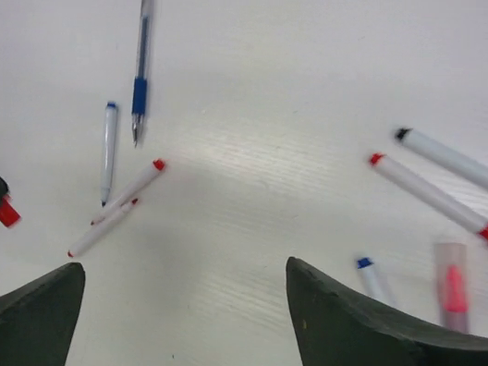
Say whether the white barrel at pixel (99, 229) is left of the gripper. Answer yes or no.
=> Yes.
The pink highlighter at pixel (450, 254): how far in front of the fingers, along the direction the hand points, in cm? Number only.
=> 3.7
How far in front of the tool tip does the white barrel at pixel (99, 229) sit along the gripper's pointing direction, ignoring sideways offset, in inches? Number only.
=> 4.6
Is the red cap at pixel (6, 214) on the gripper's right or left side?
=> left
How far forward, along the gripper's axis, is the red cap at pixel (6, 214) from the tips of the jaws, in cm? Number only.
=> 3.7
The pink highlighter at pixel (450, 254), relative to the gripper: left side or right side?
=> right
